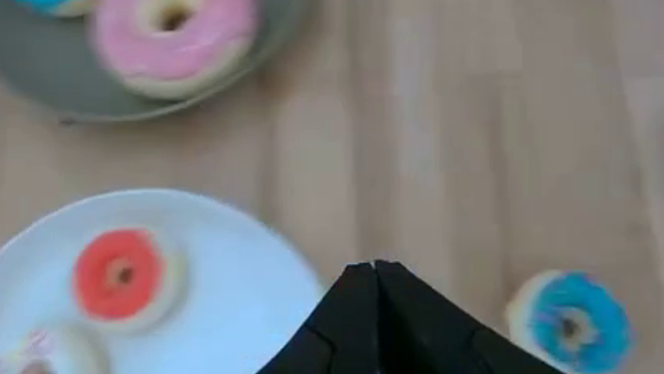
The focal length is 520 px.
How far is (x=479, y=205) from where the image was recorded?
25.4cm

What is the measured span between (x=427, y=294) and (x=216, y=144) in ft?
0.661

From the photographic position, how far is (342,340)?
0.231ft

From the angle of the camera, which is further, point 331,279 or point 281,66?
point 281,66

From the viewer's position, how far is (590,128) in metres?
0.260

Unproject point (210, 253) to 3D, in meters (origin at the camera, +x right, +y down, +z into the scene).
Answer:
(-0.059, 0.032, 0.250)

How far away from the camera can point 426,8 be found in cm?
28.2

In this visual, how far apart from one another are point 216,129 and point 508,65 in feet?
0.509

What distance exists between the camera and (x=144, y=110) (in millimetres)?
258

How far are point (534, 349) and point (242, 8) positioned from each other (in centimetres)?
20.6

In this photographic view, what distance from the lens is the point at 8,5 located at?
28.6cm

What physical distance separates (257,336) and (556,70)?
19.9cm

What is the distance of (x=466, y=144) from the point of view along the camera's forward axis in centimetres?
26.2

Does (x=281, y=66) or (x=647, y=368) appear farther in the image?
(x=281, y=66)

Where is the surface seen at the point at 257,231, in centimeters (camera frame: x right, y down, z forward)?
(-3.5, 2.0, 24.0)

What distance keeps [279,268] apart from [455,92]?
0.126 m

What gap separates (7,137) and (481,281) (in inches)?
10.19

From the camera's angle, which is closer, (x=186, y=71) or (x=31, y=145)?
(x=186, y=71)

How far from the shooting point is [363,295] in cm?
8.7

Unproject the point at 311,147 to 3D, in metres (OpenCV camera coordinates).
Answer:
(-0.011, -0.020, 0.266)

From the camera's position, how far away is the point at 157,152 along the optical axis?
27.1cm
